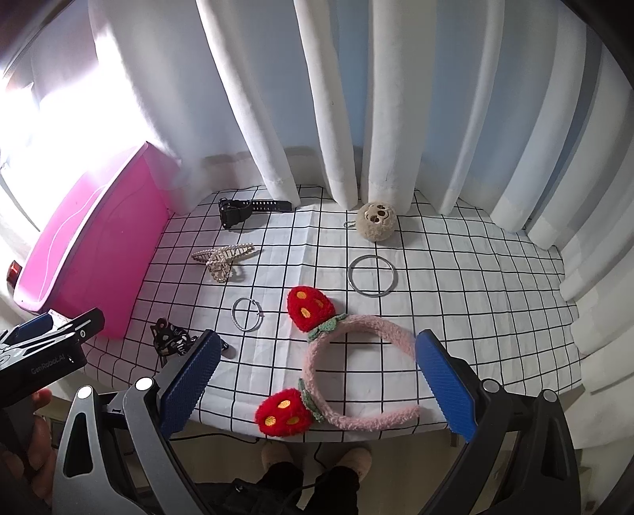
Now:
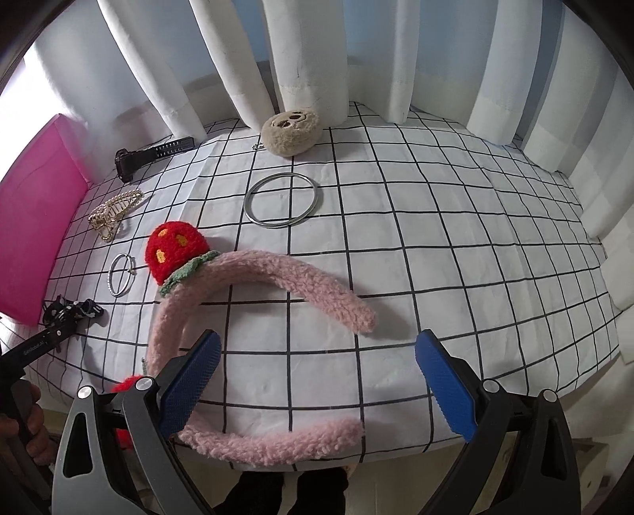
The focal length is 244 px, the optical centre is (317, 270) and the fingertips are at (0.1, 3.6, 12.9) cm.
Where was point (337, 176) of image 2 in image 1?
[405, 261]
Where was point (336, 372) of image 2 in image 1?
[406, 382]
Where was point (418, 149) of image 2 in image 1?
[455, 240]
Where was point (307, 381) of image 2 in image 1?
[392, 387]
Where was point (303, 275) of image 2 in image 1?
[395, 331]
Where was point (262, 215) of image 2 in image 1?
[361, 286]
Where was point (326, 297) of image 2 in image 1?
[406, 343]
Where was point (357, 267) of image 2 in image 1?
[417, 325]
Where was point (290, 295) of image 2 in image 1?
[382, 339]
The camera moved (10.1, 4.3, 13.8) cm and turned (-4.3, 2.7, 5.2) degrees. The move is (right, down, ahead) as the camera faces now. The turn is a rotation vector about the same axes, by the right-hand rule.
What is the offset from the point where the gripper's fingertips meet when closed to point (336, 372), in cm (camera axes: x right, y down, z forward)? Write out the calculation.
Same point in image 1: (406, 382)
Lens distortion: too large to triangulate
Depth ≈ 15.4 cm
Right of the camera ≈ 1.3 cm
Down from the camera ≈ 6.9 cm
From the fingertips = (right, down, depth) − fingertips = (1.3, 6.9, 15.4) − (0.1, 3.6, 12.9) = (1.2, 3.3, 2.5) cm
Between the fingers? no
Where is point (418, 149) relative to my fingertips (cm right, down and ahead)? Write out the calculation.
Same point in image 1: (455, 240)
Lens distortion: too large to triangulate
Depth ≈ 25.8 cm
Right of the camera ≈ 12.6 cm
Down from the camera ≈ -15.0 cm
From the fingertips = (right, down, depth) − fingertips = (12.6, -15.0, 25.8) − (0.1, 3.6, 12.9) = (12.5, -18.6, 12.9) cm
Between the fingers? no
